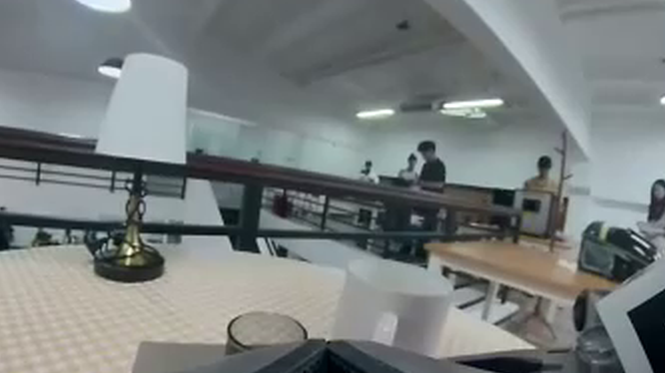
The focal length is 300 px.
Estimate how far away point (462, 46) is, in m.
3.708
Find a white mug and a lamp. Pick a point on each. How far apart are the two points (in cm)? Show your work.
White mug: pixel (394, 304), depth ≈ 17.7 cm
Lamp: pixel (144, 122), depth ≈ 42.2 cm
Gap in the image plane ≈ 36.0 cm
Depth gap = 42.2 − 17.7 = 24.5 cm
Straight-line distance = √(gap in the image plane² + depth gap²) = √(36.0² + 24.5²) = 43.5 cm
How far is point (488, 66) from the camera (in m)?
4.061
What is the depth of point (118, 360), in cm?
25.0
